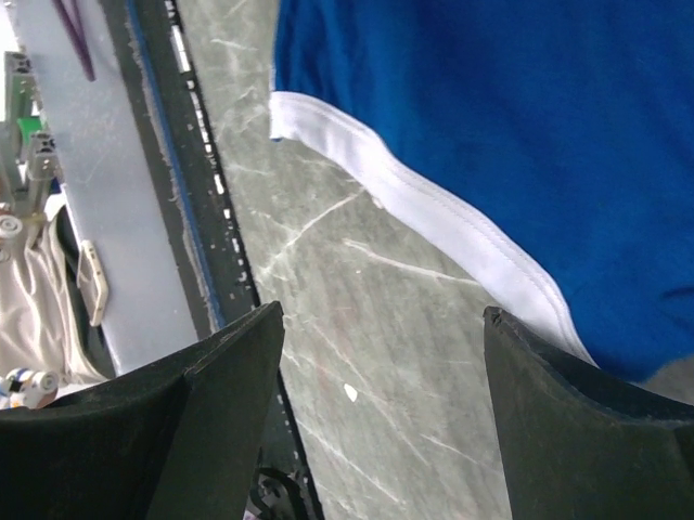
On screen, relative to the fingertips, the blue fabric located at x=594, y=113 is higher.
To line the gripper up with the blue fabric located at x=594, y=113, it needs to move 57 millimetres to the right.
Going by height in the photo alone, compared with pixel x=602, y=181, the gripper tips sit lower.
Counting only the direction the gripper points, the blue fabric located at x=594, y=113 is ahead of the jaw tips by 26 millimetres.
